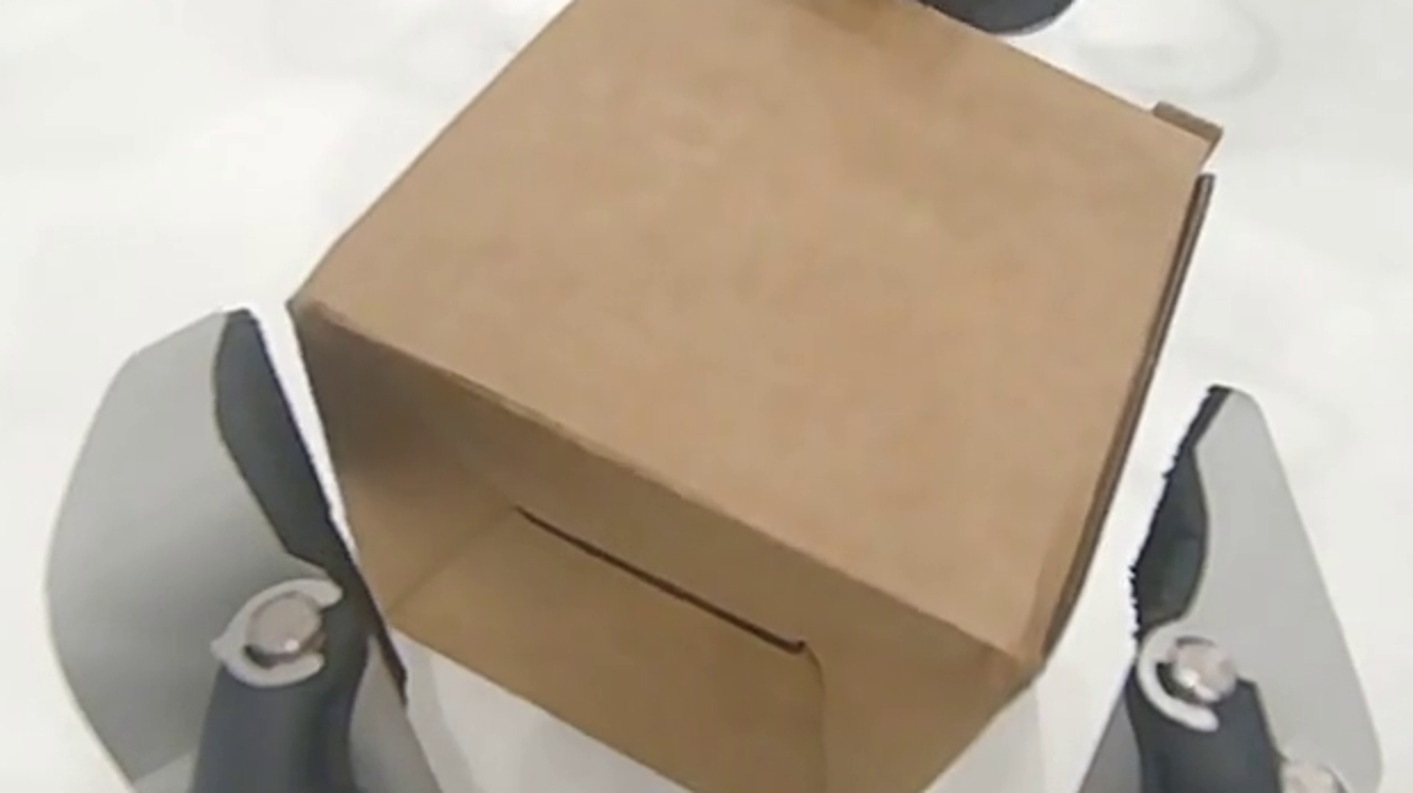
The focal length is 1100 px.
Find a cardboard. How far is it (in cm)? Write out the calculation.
Location: (732, 374)
Edges: (397, 183), (1096, 532)
Span in pixels = √((1096 − 397)² + (532 − 183)²) = 781 px
True span ≈ 7.7 cm
Distance from the camera = focal length × true span / span in pixels = 1100 × 7.7 / 781 = 10.8 cm
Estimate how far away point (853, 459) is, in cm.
9.9
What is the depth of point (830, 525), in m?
0.095
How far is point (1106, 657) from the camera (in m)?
0.187
